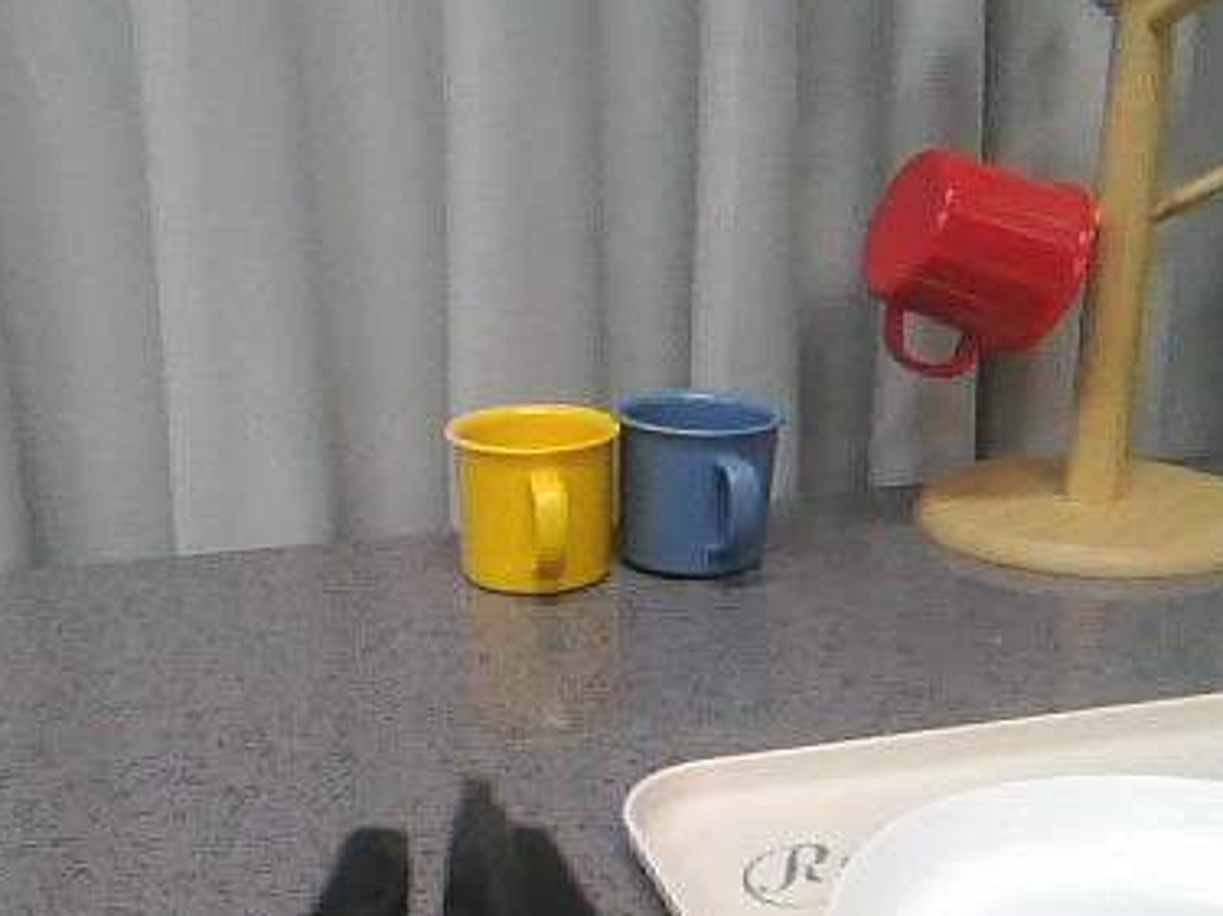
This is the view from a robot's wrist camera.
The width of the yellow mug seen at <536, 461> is 2.6 in.
